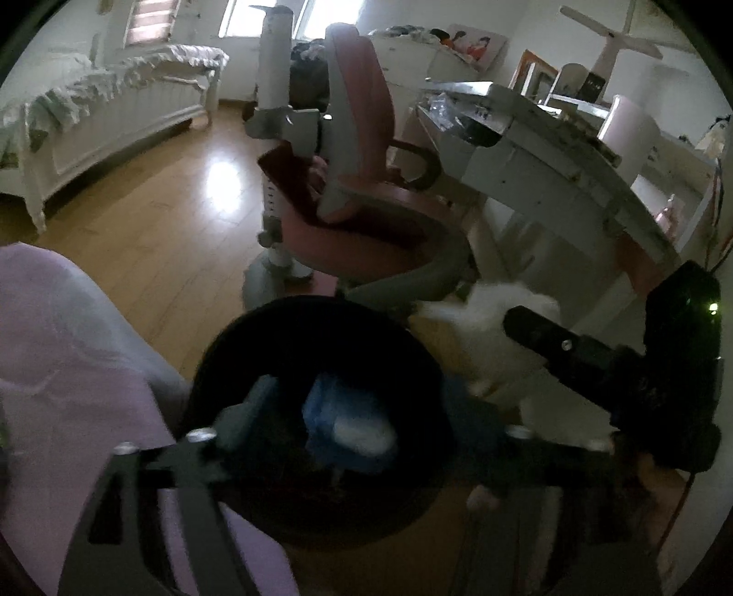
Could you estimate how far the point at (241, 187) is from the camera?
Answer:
About 51.2 inches.
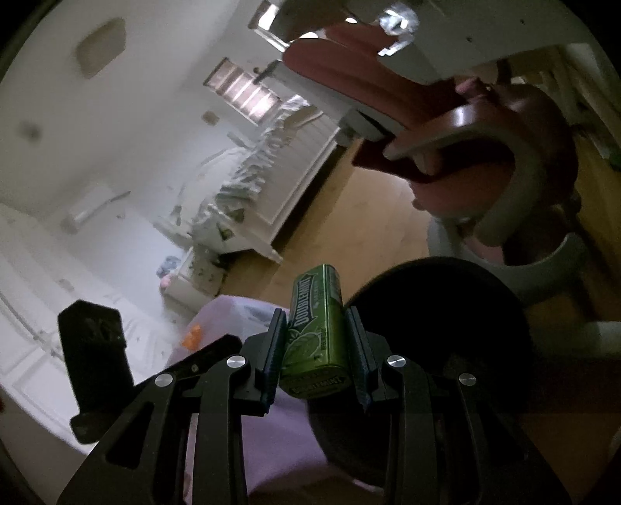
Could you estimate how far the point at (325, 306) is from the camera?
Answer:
About 4.8 inches.
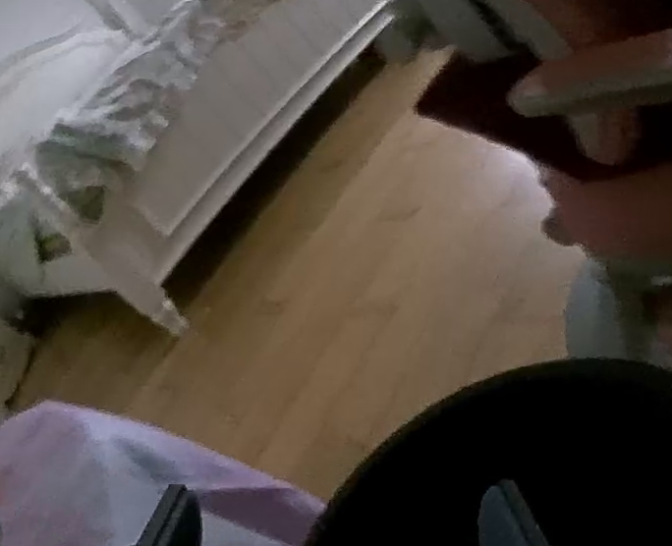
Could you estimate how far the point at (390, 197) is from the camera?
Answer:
About 63.5 inches.
